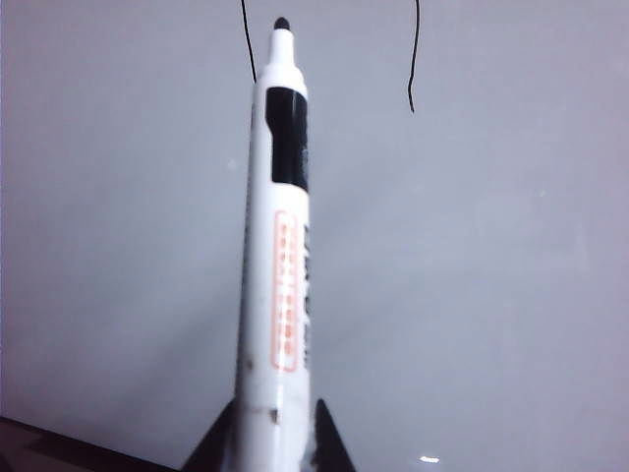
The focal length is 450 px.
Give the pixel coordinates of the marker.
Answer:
(280, 247)

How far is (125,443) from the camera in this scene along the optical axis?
0.674m

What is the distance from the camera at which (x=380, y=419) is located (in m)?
0.467

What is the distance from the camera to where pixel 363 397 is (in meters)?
0.472

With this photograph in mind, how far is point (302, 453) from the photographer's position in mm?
78

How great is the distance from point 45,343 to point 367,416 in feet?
1.599

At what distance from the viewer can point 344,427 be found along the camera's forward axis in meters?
0.476

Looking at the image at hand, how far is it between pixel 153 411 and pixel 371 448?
1.054ft

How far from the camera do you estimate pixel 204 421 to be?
59.0 centimetres

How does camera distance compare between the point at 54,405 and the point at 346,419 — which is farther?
the point at 54,405

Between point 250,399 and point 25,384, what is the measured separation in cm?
81.0

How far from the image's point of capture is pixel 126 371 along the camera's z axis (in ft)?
2.015

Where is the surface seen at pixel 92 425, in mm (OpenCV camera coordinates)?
(-348, 292, 687)

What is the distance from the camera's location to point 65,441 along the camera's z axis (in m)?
0.719

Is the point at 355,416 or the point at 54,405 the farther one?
the point at 54,405

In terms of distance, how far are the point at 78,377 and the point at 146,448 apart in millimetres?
145

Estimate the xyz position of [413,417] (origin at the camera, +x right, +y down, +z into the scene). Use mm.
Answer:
(95, 187, 460)

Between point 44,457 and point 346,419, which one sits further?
point 44,457
